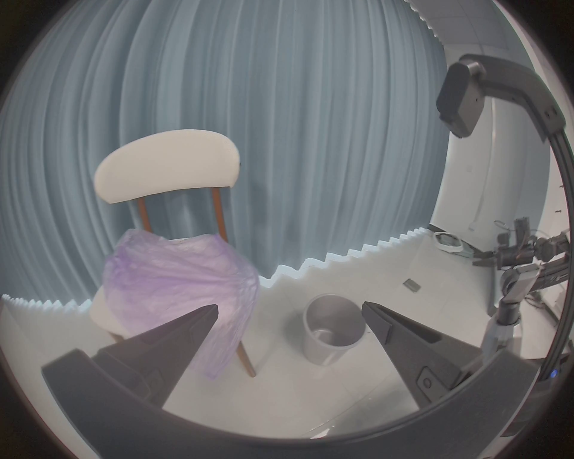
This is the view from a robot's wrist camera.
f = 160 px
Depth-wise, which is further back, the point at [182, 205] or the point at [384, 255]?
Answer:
the point at [384, 255]
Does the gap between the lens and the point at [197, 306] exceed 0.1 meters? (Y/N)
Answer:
Y
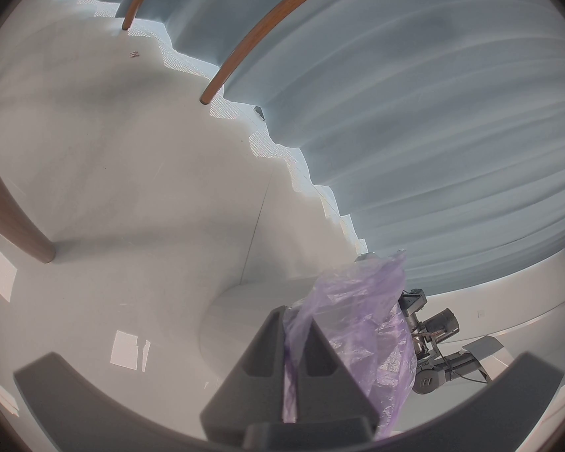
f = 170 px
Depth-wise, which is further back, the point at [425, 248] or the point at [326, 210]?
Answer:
the point at [425, 248]
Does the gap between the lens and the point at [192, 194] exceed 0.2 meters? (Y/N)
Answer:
Y
